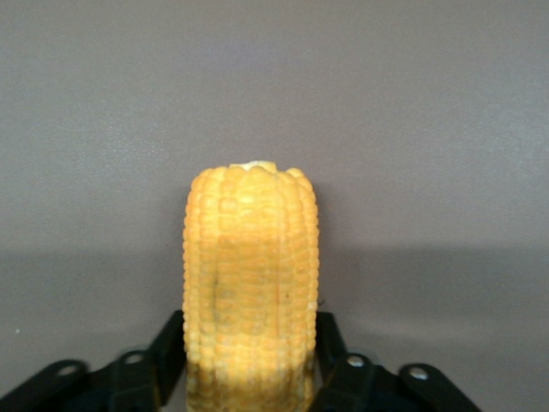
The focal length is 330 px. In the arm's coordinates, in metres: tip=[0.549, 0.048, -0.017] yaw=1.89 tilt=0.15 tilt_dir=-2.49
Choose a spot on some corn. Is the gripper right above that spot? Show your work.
Corn: at (250, 258)
Going straight down, the gripper lands at: (254, 328)
Error right in the picture ≈ 0.006 m
Error up in the picture ≈ 0.042 m
Picture right, in the arm's axes = (cos(yaw), sin(yaw)) = (cos(1.89), sin(1.89)) = (-0.314, 0.949)
Picture up, in the arm's axes = (-sin(yaw), cos(yaw)) = (-0.949, -0.314)
Move = error right * picture right + error up * picture up = 0.006 * (-0.314, 0.949) + 0.042 * (-0.949, -0.314) = (-0.042, -0.007) m
Goal = tip + move = (0.549, 0.048) + (-0.042, -0.007) = (0.507, 0.041) m
Length of the move = sqrt((-0.042)^2 + (-0.007)^2) = 0.043 m
Lined up (within 0.02 m)? 0.043 >= 0.02, so no
